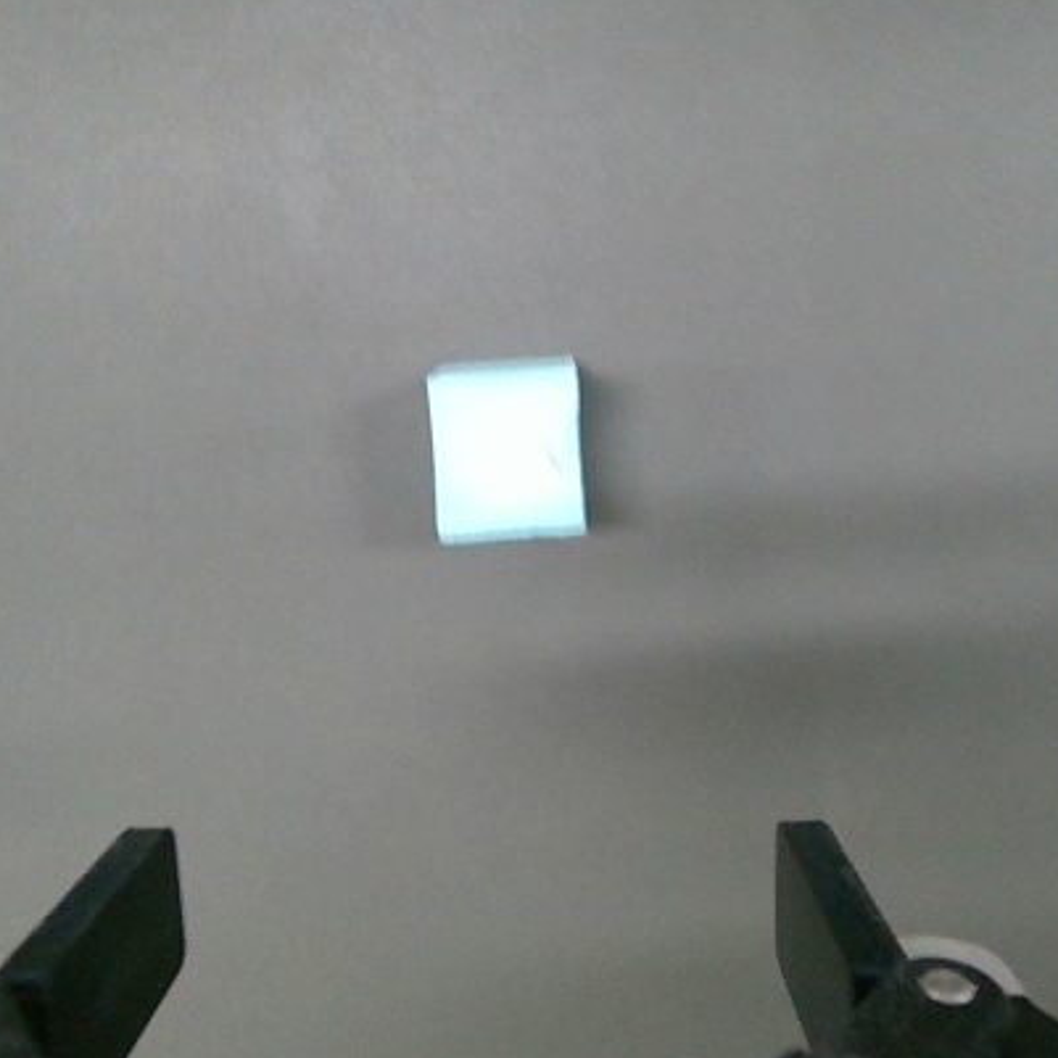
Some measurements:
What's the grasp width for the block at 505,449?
6.0 cm
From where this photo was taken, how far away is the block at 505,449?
41.0 cm
